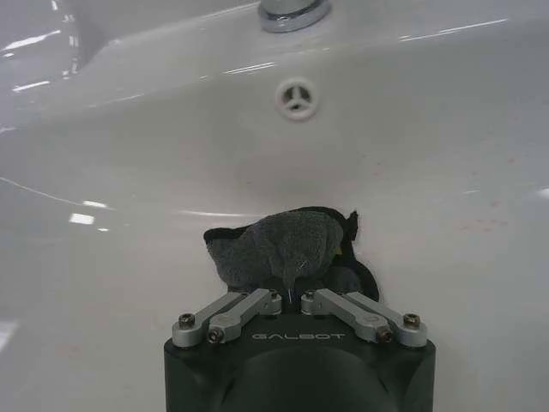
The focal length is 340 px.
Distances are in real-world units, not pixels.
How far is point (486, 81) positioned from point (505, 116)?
0.93 inches

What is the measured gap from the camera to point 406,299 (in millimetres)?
215

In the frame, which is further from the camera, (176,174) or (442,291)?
(176,174)

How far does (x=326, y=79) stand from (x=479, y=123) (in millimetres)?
94

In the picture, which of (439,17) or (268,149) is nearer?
(439,17)

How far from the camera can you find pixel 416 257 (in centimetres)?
22.1

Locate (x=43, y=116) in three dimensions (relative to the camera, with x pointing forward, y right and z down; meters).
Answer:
(0.267, -0.183, -0.074)

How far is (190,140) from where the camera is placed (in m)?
0.250

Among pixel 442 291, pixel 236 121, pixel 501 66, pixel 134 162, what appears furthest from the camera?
pixel 134 162

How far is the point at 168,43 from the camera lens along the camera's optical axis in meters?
0.271

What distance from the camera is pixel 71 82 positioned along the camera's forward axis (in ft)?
0.929

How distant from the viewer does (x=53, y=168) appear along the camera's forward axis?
26.8 centimetres

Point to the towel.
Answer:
(280,248)

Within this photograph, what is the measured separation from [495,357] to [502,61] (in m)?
0.161

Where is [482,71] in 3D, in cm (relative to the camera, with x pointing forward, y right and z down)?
(18.3, 11.7, -7.6)

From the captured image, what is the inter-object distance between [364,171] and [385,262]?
6.5 cm

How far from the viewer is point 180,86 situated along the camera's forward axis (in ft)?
0.766

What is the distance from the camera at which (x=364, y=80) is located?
0.666ft
